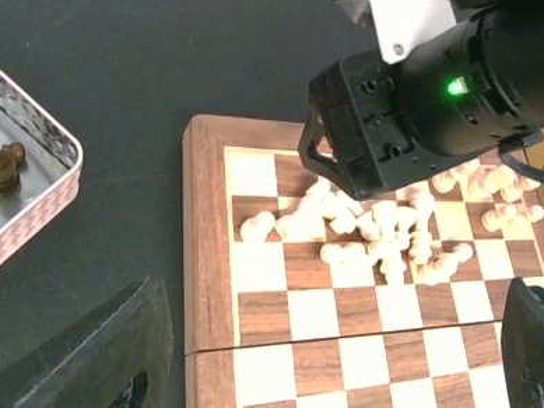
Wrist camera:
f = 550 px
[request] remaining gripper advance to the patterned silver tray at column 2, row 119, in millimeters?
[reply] 212 millimeters.
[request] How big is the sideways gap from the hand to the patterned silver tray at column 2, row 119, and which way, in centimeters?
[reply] Left by 19.8 centimeters.
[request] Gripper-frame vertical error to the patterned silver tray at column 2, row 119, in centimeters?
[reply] Down by 6.3 centimeters.
